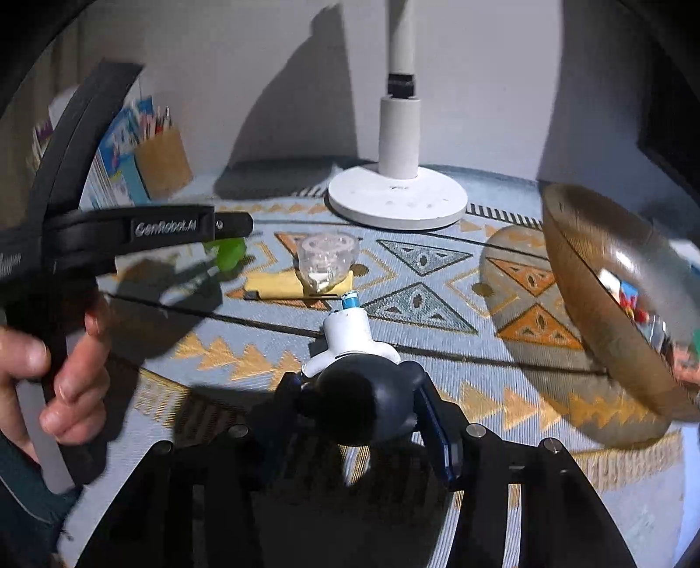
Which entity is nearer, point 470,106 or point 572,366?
point 572,366

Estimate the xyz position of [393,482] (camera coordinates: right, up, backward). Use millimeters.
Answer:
(19, -82, -108)

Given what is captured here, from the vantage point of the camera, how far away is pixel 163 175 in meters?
0.341

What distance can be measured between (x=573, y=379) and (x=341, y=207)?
24.7 centimetres

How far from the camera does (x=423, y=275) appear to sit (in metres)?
0.200

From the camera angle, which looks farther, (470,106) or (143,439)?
(470,106)

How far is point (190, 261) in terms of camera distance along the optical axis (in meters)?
0.228

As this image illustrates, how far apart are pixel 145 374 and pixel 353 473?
0.155 metres

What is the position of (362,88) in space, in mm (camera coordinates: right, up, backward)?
(12, 294, -269)

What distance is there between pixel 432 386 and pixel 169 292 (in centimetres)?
22.4

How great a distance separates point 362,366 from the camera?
0.319ft

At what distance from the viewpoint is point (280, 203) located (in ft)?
0.953

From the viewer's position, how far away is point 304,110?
30.6cm

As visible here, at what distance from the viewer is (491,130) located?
0.874ft

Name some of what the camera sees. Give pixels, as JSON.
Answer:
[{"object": "brown transparent bowl", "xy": [609, 301]}]

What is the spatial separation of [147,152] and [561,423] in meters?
0.604

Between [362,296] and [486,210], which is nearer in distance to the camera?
[362,296]

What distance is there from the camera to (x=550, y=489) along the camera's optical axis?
0.044 meters
